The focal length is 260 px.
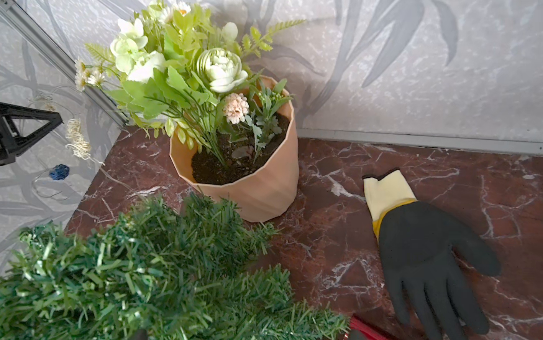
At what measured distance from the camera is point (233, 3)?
427 mm

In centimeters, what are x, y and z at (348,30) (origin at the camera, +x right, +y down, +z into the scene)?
(11.1, -19.0, 41.5)

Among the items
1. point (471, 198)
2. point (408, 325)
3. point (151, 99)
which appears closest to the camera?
point (151, 99)

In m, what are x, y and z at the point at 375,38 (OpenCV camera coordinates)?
(0.149, -0.176, 0.414)

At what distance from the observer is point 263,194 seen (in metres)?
0.383

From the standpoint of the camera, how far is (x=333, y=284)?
0.415 metres

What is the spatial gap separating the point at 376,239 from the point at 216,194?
0.269 m

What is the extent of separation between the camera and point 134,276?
12.8 cm

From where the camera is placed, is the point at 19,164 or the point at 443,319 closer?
the point at 443,319

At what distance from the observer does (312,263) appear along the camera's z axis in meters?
0.438

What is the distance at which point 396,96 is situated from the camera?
482 mm

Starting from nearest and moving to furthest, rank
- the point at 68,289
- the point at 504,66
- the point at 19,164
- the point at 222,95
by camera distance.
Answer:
the point at 68,289 < the point at 222,95 < the point at 504,66 < the point at 19,164

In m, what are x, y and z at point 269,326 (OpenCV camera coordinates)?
(-0.003, 0.138, 0.233)

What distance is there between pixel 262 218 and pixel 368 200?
0.607 ft

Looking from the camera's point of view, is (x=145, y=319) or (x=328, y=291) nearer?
(x=145, y=319)

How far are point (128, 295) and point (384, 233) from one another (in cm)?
37.3

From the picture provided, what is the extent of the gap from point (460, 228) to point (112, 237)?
1.408ft

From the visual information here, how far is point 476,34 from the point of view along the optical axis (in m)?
0.376

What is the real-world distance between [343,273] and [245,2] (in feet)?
1.403

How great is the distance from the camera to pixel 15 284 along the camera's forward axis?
0.117m

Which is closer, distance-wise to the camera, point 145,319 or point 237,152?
point 145,319

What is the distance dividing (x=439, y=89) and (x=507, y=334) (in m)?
0.327

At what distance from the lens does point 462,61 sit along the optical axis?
0.407m
